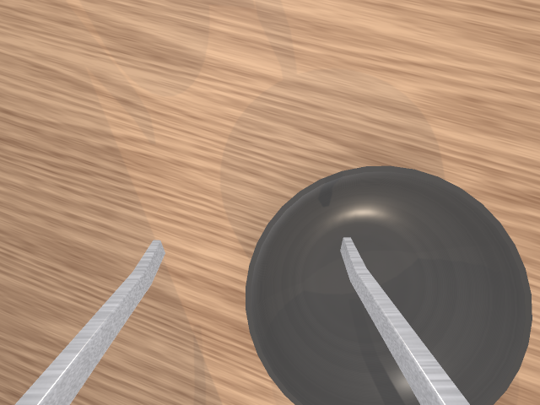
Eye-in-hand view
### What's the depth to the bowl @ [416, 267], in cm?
That's 15.8 cm.

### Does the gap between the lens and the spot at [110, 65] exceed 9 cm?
Yes.

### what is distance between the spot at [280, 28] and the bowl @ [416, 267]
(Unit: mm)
roughly 189 mm

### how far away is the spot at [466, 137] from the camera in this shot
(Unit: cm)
Around 16.1 cm.

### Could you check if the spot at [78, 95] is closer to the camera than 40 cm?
Yes.

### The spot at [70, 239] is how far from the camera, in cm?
The spot at [70, 239] sits about 18.8 cm away.

